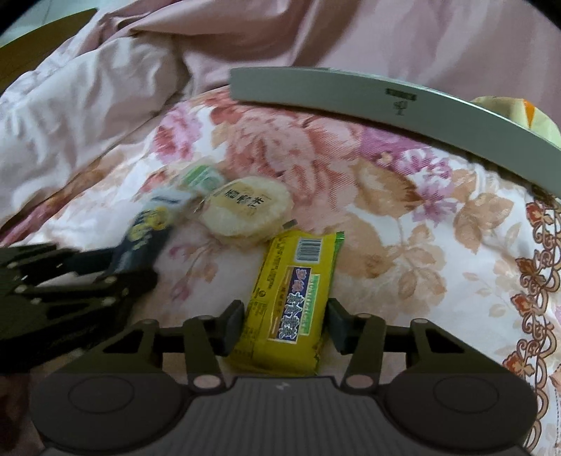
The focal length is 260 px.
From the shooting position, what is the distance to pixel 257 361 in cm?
12.0

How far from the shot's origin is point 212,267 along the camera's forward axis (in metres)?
0.192

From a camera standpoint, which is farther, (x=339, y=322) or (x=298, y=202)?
(x=298, y=202)

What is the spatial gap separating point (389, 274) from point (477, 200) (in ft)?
0.296

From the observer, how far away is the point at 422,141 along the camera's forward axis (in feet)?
0.573

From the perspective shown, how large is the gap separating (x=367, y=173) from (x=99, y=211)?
11.65 inches

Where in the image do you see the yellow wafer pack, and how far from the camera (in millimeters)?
(291, 298), 140 millimeters

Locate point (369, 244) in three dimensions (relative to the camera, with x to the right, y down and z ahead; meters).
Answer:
(0.066, 0.001, 0.193)

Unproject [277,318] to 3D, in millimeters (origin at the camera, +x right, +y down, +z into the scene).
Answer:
(-3, 39, 132)

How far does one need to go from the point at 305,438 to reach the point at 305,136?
224 millimetres

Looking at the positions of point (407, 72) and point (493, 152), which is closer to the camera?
point (493, 152)

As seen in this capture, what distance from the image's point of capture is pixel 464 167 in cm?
15.8

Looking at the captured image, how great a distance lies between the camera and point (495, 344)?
4.89 inches

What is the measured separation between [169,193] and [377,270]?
0.628 feet

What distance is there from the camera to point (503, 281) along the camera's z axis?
5.82 inches

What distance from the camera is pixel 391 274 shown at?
0.174 metres

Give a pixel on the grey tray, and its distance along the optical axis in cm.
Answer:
(350, 93), 18.0 cm

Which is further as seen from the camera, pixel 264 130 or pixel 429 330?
pixel 264 130

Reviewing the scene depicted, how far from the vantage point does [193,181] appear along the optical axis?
0.778 ft
